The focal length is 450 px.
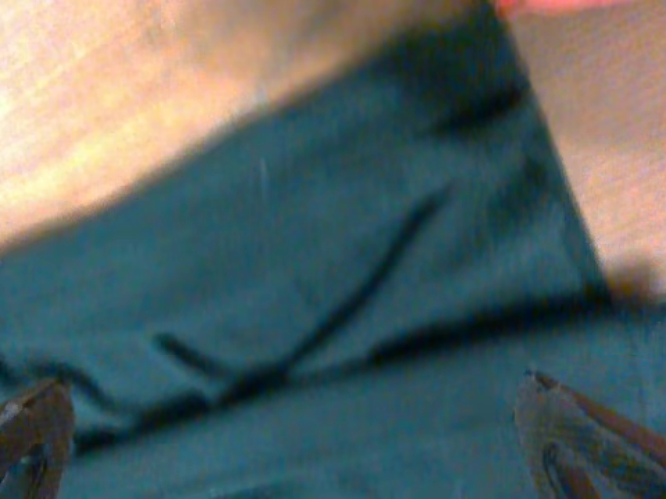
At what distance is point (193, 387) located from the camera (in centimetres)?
22.7

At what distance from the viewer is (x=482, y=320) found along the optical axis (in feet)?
0.647

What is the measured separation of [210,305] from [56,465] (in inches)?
5.28

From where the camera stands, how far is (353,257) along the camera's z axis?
0.665ft

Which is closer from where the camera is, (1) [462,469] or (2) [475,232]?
(2) [475,232]

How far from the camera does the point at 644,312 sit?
0.179 meters

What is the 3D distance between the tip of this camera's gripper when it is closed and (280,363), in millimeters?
124

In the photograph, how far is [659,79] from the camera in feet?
0.570

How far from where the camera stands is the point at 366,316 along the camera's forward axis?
20.3cm

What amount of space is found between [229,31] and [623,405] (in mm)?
222

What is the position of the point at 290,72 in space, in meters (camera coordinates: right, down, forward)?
(-0.019, -0.076, 0.192)

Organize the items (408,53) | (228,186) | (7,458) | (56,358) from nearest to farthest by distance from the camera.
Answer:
(7,458) → (408,53) → (228,186) → (56,358)

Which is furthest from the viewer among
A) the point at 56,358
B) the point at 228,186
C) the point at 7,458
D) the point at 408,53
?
the point at 56,358

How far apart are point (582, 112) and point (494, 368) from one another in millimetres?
105

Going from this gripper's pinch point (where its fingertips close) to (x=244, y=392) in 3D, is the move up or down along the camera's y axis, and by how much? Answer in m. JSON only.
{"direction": "down", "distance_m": 0.036}

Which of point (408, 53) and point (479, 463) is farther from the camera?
point (479, 463)

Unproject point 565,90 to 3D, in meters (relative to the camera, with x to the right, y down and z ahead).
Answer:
(0.088, -0.060, 0.179)

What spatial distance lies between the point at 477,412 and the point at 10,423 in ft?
0.575

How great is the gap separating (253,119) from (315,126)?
0.029m

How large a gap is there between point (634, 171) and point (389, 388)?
0.129 meters

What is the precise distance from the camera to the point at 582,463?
0.253ft

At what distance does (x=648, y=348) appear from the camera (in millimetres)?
177

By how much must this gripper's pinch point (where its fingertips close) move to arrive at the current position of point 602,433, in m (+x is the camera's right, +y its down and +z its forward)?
(0.050, -0.007, -0.023)

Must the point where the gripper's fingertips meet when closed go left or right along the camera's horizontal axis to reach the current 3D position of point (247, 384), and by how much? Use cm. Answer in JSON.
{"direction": "left", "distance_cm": 3.3}

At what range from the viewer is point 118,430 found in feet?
0.778

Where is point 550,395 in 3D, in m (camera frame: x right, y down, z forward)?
(0.039, 0.027, 0.086)
